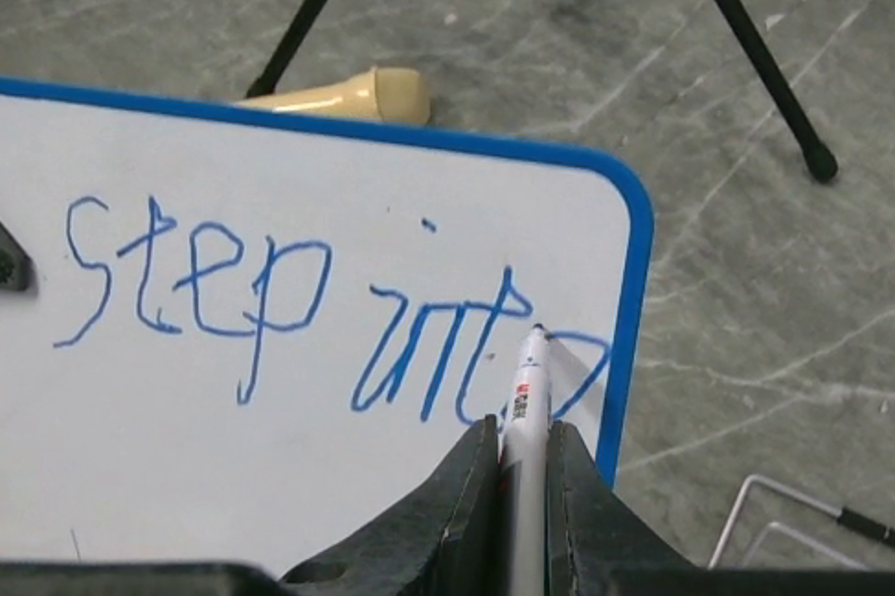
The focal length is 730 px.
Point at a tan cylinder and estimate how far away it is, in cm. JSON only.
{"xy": [383, 94], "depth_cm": 50.5}
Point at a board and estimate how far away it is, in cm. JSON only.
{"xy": [282, 306], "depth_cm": 23.7}
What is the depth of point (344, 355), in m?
0.233
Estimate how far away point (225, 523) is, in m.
0.262
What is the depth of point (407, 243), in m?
0.218
